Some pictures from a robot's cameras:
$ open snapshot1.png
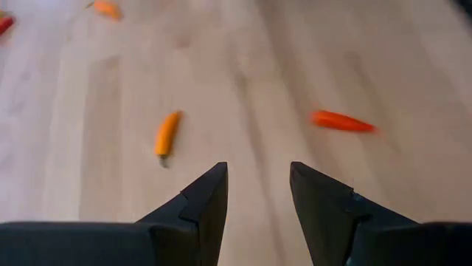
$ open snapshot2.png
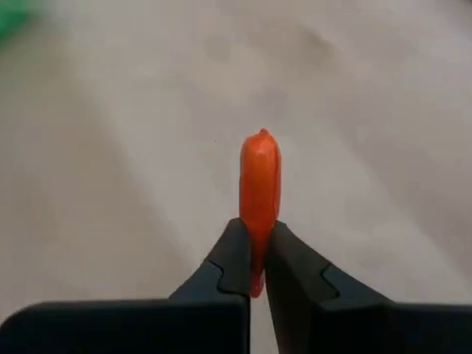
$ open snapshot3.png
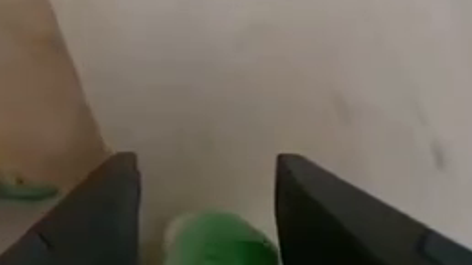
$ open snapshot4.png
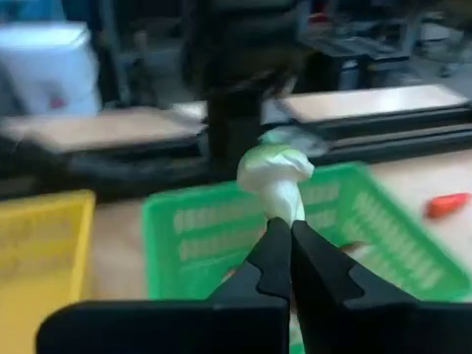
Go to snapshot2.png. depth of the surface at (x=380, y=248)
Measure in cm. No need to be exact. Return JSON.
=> {"value_cm": 21}
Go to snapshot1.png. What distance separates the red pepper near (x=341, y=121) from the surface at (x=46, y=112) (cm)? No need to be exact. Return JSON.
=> {"value_cm": 34}
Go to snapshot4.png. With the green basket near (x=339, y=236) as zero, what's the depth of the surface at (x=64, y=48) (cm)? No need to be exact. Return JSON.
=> {"value_cm": 137}
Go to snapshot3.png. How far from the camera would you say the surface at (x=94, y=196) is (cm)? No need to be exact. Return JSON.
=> {"value_cm": 8}
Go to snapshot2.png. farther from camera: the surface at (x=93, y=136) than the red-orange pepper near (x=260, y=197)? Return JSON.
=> {"value": true}
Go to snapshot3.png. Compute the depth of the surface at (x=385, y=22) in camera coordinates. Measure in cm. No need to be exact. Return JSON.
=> {"value_cm": 12}
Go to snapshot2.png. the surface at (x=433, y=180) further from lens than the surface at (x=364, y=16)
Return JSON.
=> {"value": false}
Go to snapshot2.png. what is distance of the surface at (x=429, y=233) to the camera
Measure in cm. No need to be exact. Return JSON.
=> {"value_cm": 21}
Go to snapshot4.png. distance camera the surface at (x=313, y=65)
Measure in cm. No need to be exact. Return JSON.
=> {"value_cm": 207}
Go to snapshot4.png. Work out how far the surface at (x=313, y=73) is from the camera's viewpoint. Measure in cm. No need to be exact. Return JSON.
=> {"value_cm": 207}
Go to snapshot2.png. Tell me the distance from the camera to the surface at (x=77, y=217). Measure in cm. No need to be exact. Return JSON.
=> {"value_cm": 24}
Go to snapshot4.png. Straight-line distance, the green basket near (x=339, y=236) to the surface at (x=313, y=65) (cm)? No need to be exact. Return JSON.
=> {"value_cm": 204}
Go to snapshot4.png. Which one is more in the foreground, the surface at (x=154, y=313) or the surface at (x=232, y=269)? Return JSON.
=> {"value": "surface at (x=154, y=313)"}
